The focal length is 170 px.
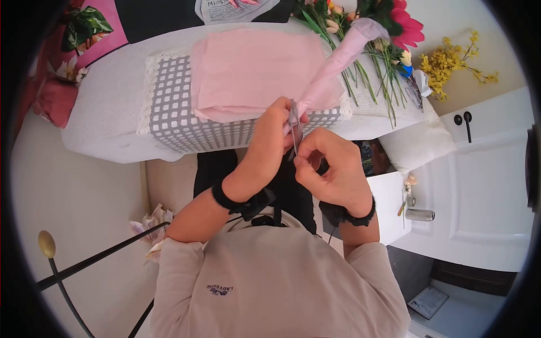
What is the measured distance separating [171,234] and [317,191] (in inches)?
10.92

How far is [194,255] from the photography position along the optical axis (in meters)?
0.261

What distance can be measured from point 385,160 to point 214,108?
42.79 inches

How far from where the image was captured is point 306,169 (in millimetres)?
212

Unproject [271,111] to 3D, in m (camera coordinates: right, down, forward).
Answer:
(-0.006, -0.067, 0.194)

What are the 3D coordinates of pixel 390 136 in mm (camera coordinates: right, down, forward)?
(612, -172, 769)

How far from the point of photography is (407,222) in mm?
828

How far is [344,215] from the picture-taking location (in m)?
0.280

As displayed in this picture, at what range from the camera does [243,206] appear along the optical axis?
25.8 centimetres

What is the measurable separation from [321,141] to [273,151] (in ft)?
0.189

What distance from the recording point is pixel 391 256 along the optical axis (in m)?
1.691

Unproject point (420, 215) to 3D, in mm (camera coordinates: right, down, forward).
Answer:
(818, 268, 701)

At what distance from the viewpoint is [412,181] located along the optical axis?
824 millimetres

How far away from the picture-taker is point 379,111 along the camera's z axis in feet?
1.282

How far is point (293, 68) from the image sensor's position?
31.8cm

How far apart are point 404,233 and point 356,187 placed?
1017mm
